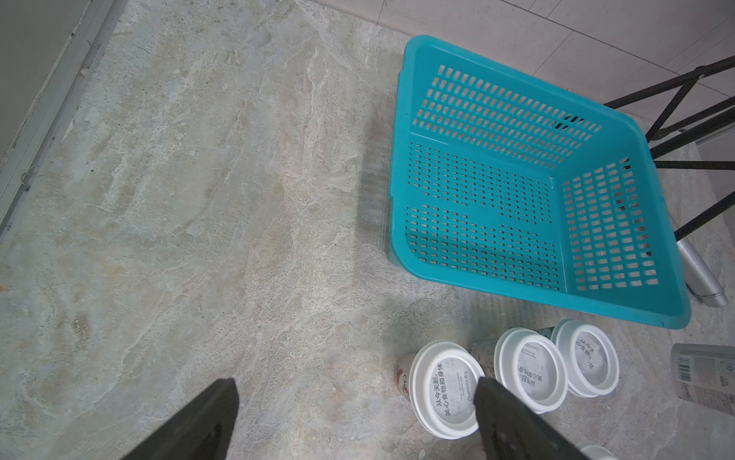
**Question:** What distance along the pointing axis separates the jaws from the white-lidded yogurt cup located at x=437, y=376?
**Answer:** 8.6 centimeters forward.

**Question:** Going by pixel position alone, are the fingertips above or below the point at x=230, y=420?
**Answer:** The fingertips appear above the point at x=230, y=420 in the picture.

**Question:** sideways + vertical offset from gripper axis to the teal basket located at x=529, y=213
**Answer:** The alignment correction needed for the teal basket located at x=529, y=213 in gripper coordinates is 26.0 centimeters right and 5.4 centimeters down.

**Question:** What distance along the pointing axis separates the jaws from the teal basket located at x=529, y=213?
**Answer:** 30.1 centimeters forward.

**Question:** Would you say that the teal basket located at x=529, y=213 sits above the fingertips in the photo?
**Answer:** Yes.

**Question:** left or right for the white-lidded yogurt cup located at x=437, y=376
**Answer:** I'd say right.

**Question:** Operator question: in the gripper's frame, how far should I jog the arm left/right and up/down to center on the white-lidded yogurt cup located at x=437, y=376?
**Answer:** It's 6.9 centimeters right and 11.0 centimeters down in the gripper's frame.

